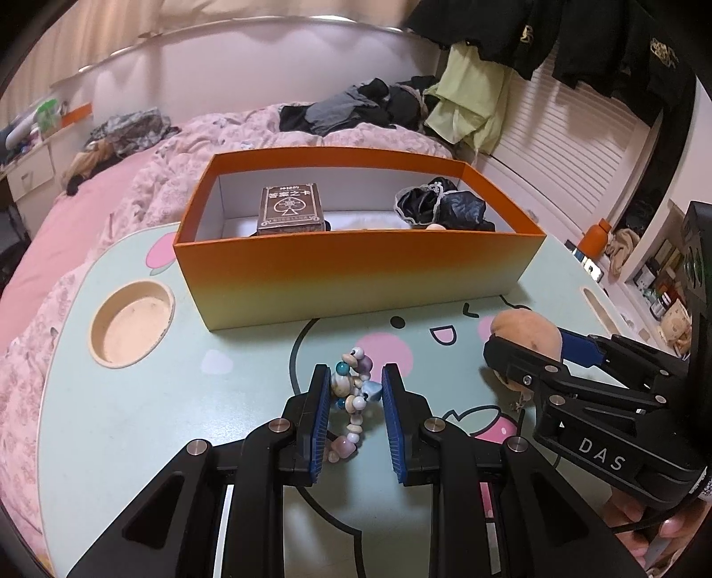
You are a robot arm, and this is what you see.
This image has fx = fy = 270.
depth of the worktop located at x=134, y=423 Roughly 10.3 cm from the viewpoint.
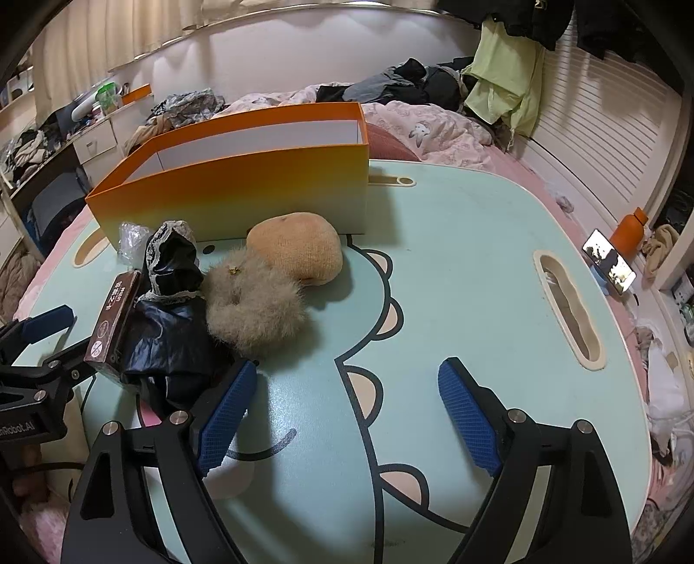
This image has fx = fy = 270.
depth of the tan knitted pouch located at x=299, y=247 Roughly 13.0 cm from the viewpoint.
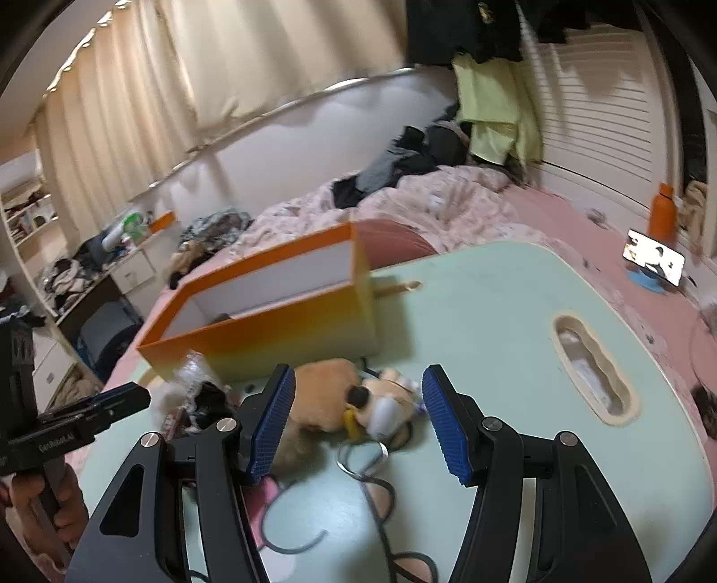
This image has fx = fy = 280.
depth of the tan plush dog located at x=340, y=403 Roughly 15.6 cm from the viewpoint.
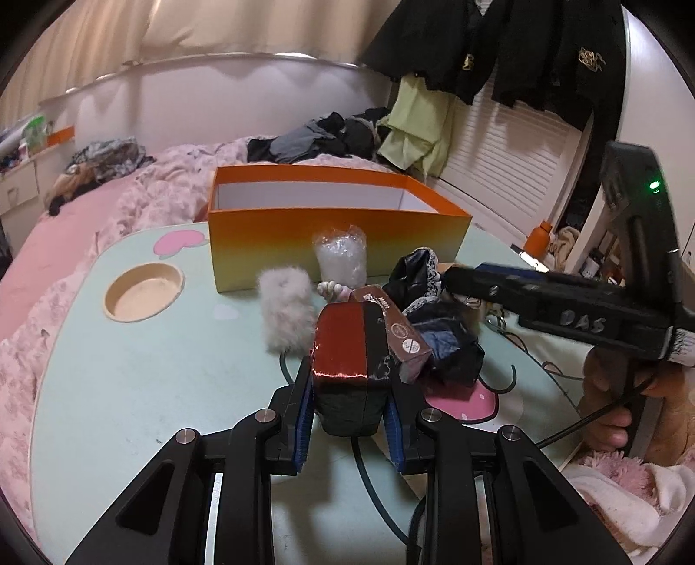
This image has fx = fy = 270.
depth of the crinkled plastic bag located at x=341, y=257 Roughly 17.9 cm from the viewpoint.
